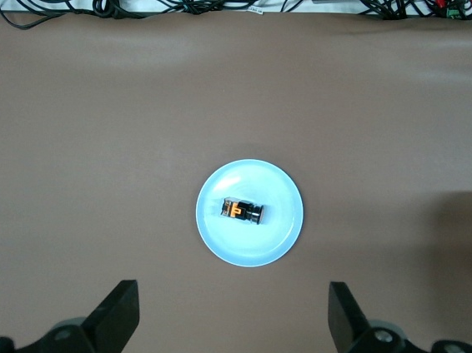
| approach-axis distance from the fingertips to the blue plate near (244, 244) | 40.1 cm. |
